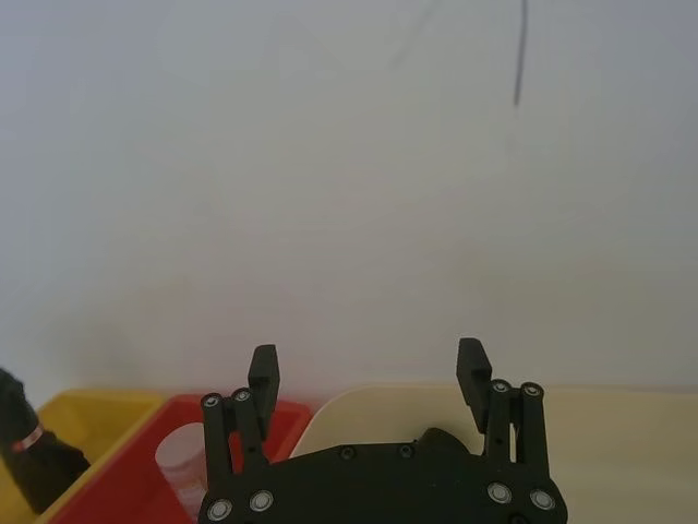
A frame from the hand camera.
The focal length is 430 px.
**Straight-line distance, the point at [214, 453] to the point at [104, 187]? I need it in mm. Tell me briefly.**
Approximately 362 millimetres.

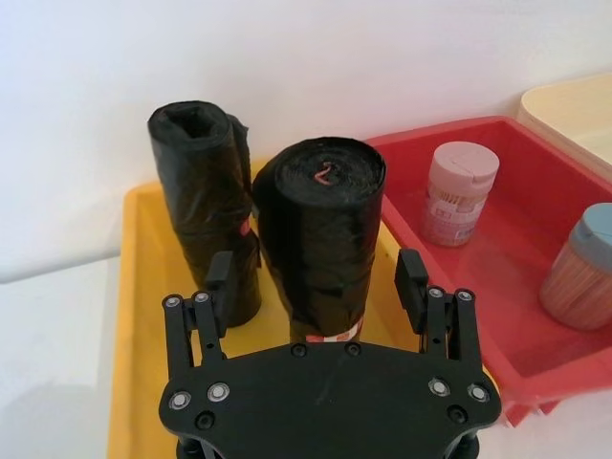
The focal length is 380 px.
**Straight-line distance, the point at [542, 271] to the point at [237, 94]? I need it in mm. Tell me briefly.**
Approximately 304 millimetres.

